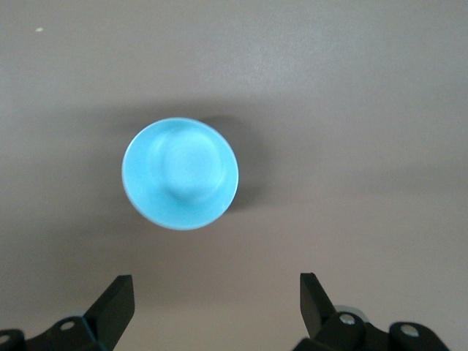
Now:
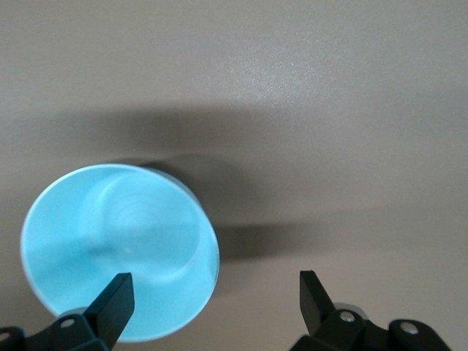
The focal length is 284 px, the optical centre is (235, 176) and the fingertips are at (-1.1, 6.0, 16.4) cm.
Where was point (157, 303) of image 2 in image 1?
[197, 211]
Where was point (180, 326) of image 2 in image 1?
[209, 221]
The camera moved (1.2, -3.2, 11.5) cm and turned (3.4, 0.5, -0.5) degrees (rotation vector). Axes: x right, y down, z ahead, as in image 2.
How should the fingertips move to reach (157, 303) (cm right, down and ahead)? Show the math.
Match in image 1: (197, 211)
Lens distortion: small
With the camera's turn undone = (197, 211) rotated by (-3.4, -0.5, 0.5) degrees = (194, 228)
Shift in y = 228 − 303 = -75 px
Pixels from centre = 228 − 176 = 52 px
Depth = (focal length × move down − pixels from centre × move ahead) ÷ shift = (284 × (-3.2) − 52 × 11.5) ÷ (-75) = (-908.8 − 598) ÷ (-75) = -1506.8 ÷ (-75) = 20.1 cm
Right of the camera = (x − centre x) × depth ÷ focal length = (157 − 235) × 20.1 ÷ 284 = -5.5 cm
Down from the camera = (y − centre y) × depth ÷ focal length = (303 − 176) × 20.1 ÷ 284 = 9.0 cm
From the fingertips = (right, down, depth) − fingertips = (-5.5, 9.0, 20.1) − (-1.1, 6.0, 16.4) = (-4.4, 3.0, 3.7) cm
Would closing now pinch that exact spot? no
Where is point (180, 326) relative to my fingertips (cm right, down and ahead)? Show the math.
Match in image 1: (209, 221)
Lens distortion: small
With the camera's turn undone = (209, 221) rotated by (-3.4, -0.5, 0.5) degrees = (206, 238)
Shift in y = 238 − 326 = -88 px
Pixels from centre = 238 − 176 = 62 px
Depth = (focal length × move down − pixels from centre × move ahead) ÷ shift = (284 × (-3.2) − 62 × 11.5) ÷ (-88) = (-908.8 − 713) ÷ (-88) = -1621.8 ÷ (-88) = 18.4 cm
Right of the camera = (x − centre x) × depth ÷ focal length = (180 − 235) × 18.4 ÷ 284 = -3.6 cm
Down from the camera = (y − centre y) × depth ÷ focal length = (326 − 176) × 18.4 ÷ 284 = 9.7 cm
From the fingertips = (right, down, depth) − fingertips = (-3.6, 9.7, 18.4) − (-1.1, 6.0, 16.4) = (-2.5, 3.7, 2.0) cm
Would closing now pinch that exact spot? no
